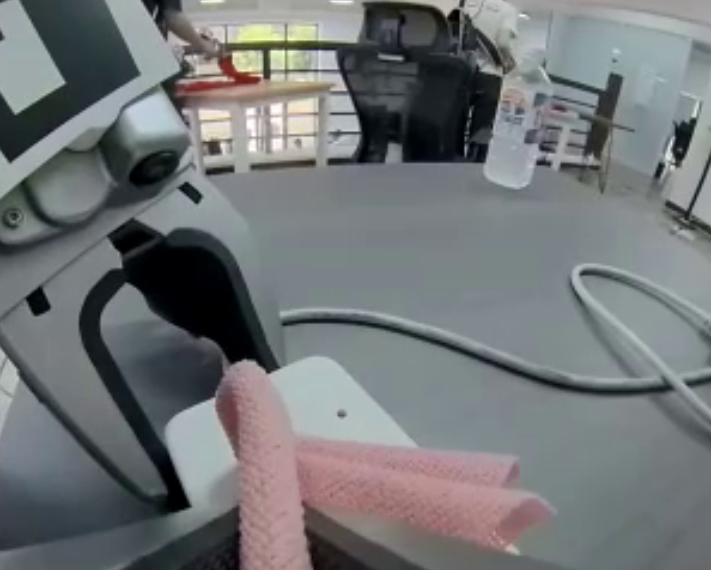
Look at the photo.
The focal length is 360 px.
how far away is the cloth at [403, 484] from pixel [29, 37] 6.9 inches.
Less than 2.4 inches between the lens and pixel [17, 415]? No.
Depth to the cloth at [403, 484], please. 4.6 inches.
Say the depth of pixel [403, 465]. 5.1 inches.
Tell me if pixel [326, 312] is farther away than pixel [535, 511]. Yes.
which one closer to camera, pixel [168, 101] or pixel [489, 188]? Pixel [168, 101].
From where this photo was taken, how far away is pixel [29, 37]? 2.2 inches.
